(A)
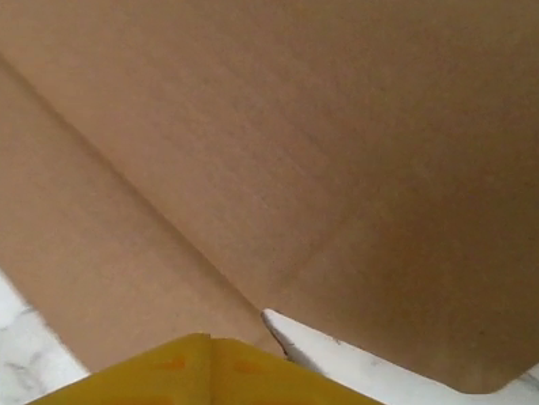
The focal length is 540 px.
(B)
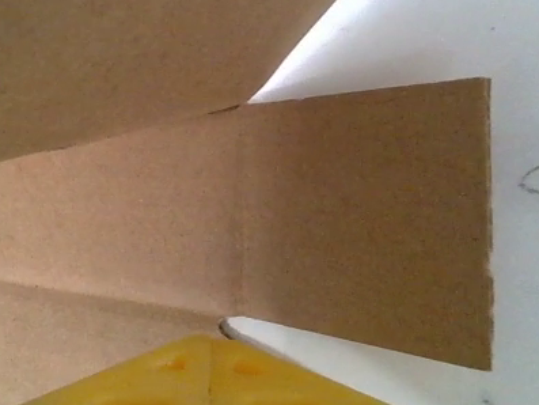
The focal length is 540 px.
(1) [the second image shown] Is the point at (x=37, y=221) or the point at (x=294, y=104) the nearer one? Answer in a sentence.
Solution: Of the two, the point at (x=37, y=221) and the point at (x=294, y=104), the one nearest the camera is the point at (x=294, y=104).
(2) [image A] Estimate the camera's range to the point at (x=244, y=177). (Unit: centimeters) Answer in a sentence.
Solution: The point at (x=244, y=177) has a depth from the camera of 14.4 centimeters.
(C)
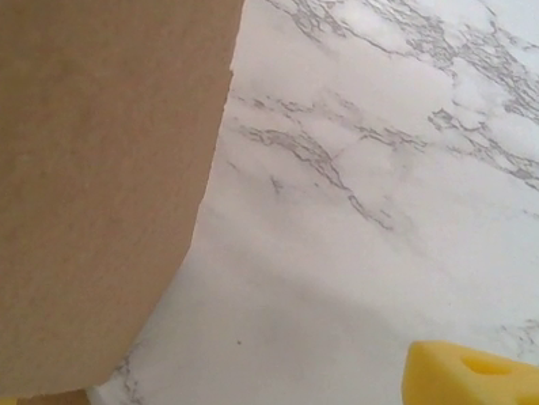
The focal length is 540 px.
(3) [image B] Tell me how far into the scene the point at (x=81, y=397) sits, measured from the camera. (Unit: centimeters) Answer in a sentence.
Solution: From the lens, the point at (x=81, y=397) is about 6.9 centimeters away.
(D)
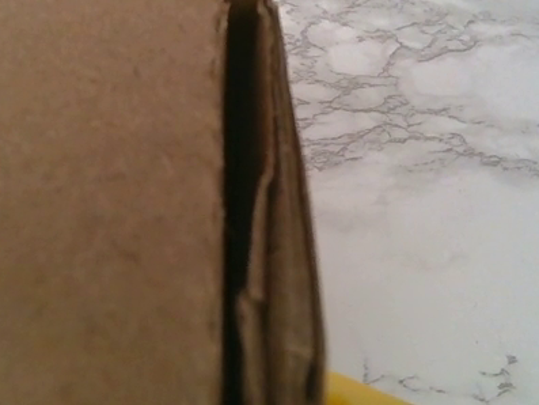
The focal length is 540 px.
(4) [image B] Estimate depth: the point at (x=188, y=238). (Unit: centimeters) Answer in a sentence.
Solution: Seen from the camera, the point at (x=188, y=238) lies at a depth of 12.0 centimeters.
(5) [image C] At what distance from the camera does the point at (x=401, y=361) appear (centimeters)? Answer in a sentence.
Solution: Looking through the camera, the point at (x=401, y=361) is about 18.9 centimeters away.
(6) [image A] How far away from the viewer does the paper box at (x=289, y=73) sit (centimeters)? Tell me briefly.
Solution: The depth of the paper box at (x=289, y=73) is 14.0 centimeters.
